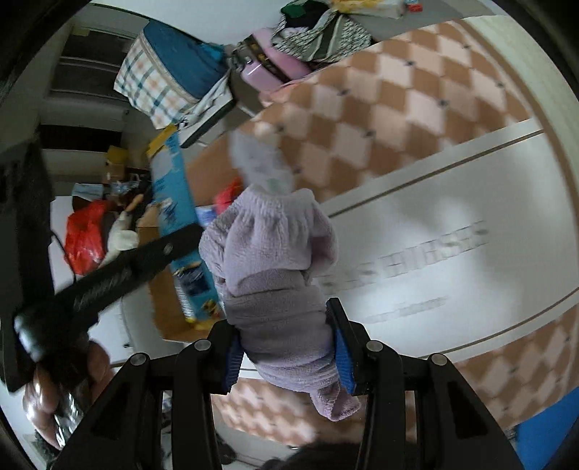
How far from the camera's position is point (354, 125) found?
11.18 inches

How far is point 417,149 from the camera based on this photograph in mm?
242

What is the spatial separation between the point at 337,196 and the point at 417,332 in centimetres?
22.5

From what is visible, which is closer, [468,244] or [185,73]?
[468,244]

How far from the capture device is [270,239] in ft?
0.308

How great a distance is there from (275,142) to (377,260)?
253 mm

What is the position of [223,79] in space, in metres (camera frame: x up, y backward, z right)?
(0.787, -0.805, -0.303)

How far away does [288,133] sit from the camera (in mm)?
341

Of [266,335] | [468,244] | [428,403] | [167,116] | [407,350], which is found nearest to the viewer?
[428,403]

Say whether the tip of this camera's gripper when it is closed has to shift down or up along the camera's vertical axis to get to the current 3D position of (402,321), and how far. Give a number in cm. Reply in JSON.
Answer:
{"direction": "down", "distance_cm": 6.9}

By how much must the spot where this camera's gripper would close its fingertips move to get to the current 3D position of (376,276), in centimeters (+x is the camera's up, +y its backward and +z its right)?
(-0.5, -15.6, 11.9)

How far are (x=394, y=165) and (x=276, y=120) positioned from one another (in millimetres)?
219

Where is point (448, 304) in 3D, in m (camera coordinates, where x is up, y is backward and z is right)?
(-0.078, -0.232, 0.212)

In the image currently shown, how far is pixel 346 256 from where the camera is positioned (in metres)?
0.307

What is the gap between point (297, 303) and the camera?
0.318 feet

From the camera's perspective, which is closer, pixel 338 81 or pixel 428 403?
pixel 428 403

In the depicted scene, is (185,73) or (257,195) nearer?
(257,195)

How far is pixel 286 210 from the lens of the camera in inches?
3.83

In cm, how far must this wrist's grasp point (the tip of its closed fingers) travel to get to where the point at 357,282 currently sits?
19.7

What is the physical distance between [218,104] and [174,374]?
1.121 metres

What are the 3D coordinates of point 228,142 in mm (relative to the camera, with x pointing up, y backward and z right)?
(154, -300, -88)

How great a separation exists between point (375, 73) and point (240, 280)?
1.186 ft

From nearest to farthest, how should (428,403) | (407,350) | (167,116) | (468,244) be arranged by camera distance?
(428,403), (468,244), (407,350), (167,116)

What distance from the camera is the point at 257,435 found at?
44.9 centimetres

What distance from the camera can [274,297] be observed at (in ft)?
0.314

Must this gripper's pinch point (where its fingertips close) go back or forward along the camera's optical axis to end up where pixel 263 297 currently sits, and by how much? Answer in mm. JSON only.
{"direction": "back", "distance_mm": 33}

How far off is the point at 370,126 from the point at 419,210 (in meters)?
0.138
